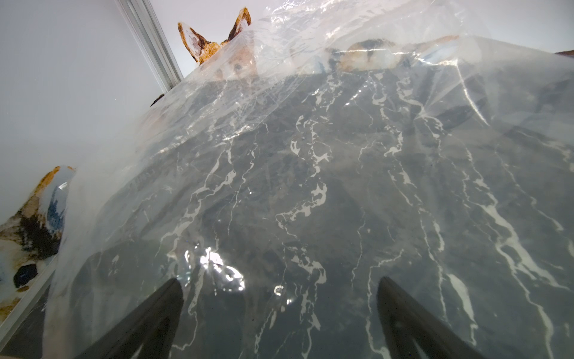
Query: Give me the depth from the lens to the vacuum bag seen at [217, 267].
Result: approximately 17.8 cm
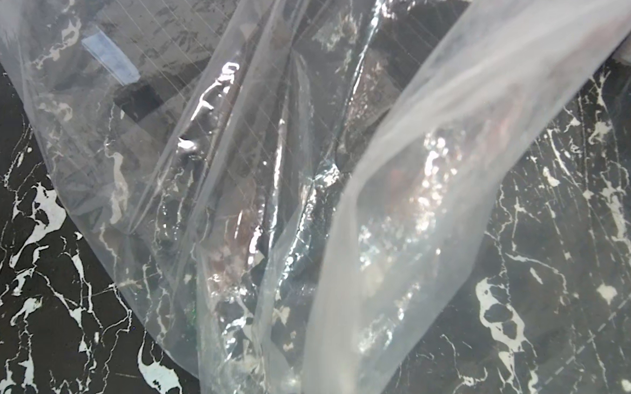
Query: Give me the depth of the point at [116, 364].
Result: approximately 22.4 cm
